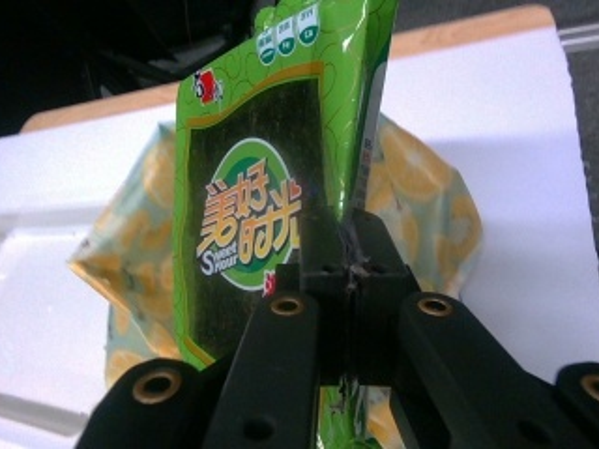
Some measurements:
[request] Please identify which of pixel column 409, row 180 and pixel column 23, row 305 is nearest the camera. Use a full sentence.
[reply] Between pixel column 409, row 180 and pixel column 23, row 305, the one closer to the camera is pixel column 409, row 180.
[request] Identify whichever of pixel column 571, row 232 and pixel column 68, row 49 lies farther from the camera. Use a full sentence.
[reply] Of the two, pixel column 571, row 232 and pixel column 68, row 49, the farther is pixel column 68, row 49.
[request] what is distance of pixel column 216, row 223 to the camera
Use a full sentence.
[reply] The distance from the camera to pixel column 216, row 223 is 17.3 cm.
